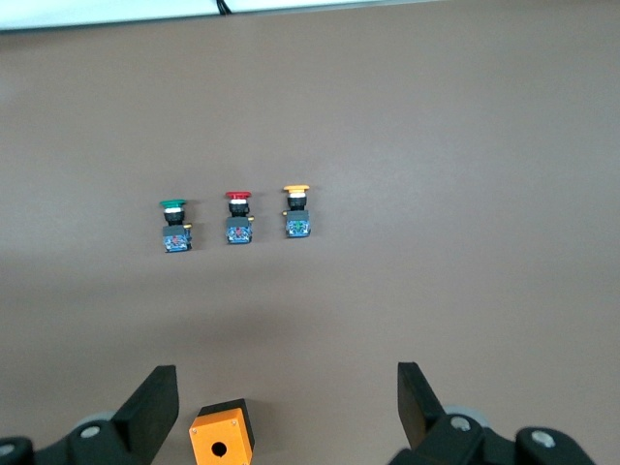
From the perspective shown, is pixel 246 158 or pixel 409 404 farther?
pixel 246 158

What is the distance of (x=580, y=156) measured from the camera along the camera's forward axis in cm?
58.8

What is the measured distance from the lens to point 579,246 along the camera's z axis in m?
0.594

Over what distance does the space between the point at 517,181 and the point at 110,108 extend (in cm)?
64.9

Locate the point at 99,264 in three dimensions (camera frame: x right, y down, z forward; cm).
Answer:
(-33.6, 4.9, 58.8)

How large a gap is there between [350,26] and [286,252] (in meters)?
0.365

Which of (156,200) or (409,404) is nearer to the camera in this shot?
(409,404)

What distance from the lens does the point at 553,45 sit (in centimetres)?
58.1

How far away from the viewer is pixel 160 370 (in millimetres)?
142

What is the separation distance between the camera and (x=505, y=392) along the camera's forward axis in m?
0.602

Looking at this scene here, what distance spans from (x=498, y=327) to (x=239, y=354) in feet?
1.365

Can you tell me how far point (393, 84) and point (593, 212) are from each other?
0.378 metres

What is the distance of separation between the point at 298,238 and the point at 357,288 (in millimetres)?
122

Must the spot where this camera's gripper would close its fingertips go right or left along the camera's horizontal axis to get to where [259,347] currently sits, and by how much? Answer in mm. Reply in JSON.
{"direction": "left", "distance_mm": 74}

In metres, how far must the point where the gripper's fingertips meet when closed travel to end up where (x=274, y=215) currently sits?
0.437

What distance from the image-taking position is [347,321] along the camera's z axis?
1.953 feet

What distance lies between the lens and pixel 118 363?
0.594m

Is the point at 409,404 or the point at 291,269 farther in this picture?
the point at 291,269

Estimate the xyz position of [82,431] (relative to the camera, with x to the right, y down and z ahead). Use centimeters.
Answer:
(-6.4, 5.5, 10.3)

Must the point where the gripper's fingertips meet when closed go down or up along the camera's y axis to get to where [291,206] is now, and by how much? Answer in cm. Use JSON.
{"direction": "up", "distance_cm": 10.1}

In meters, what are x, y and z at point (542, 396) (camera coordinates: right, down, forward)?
(0.373, 0.264, 0.603)

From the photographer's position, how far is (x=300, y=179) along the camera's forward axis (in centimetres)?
58.7

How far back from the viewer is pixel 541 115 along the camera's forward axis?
585mm

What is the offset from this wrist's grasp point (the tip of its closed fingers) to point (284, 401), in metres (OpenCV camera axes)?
(-0.034, 0.209, 0.435)

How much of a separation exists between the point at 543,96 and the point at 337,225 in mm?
383
